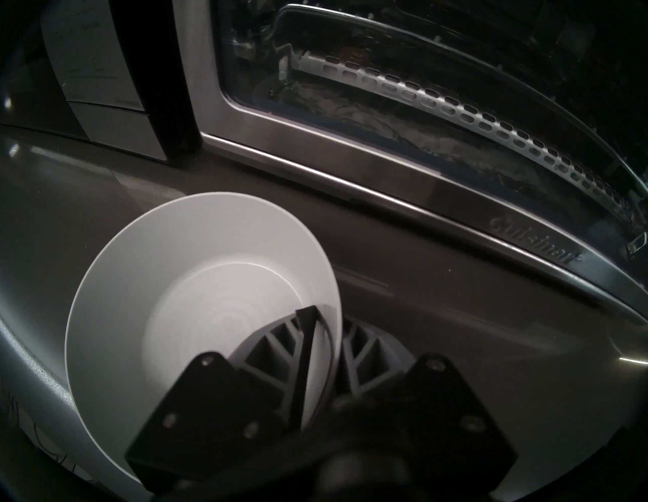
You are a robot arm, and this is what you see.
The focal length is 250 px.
Tell me which of the surface at column 178, row 288 and the surface at column 277, row 178 sits nearer to the lens.
[A] the surface at column 277, row 178
[B] the surface at column 178, row 288
B

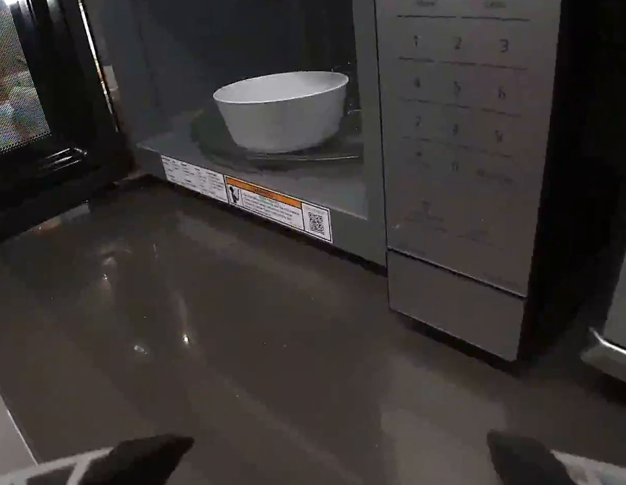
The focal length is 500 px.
Tell me which of the surface at column 416, row 208 and the surface at column 490, row 201 sits nearer to the lens.
[A] the surface at column 490, row 201
[B] the surface at column 416, row 208
A

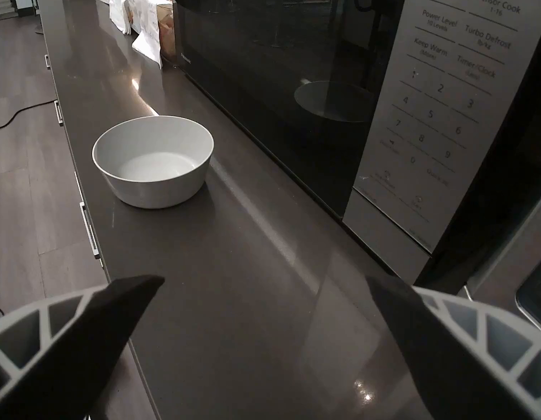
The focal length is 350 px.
Tell me which of the surface at column 15, row 273 and the surface at column 402, row 128 sits nearer to the lens.
[A] the surface at column 15, row 273
[B] the surface at column 402, row 128
B

